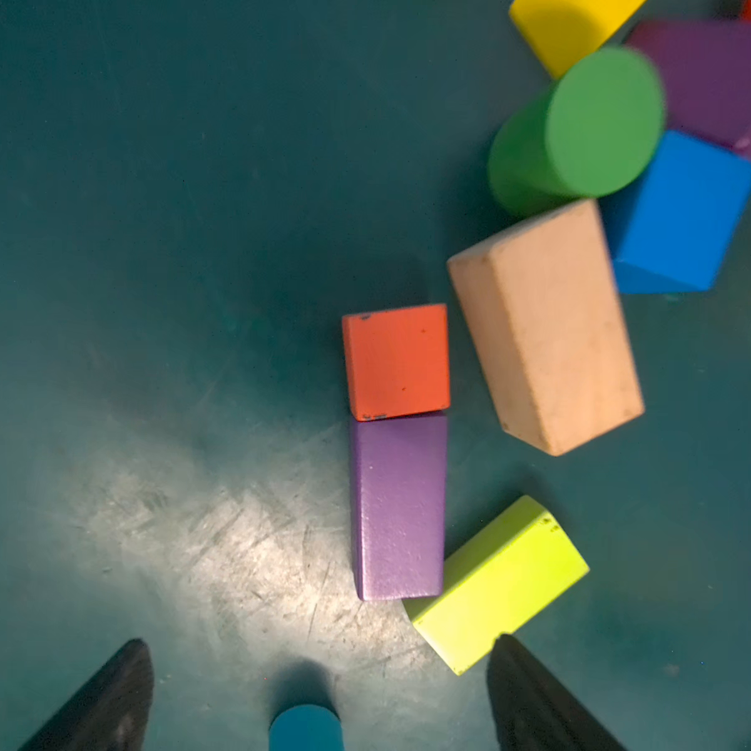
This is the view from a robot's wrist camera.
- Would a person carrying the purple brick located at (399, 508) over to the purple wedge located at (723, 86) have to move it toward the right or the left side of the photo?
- right
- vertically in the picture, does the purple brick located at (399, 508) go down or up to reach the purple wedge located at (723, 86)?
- up
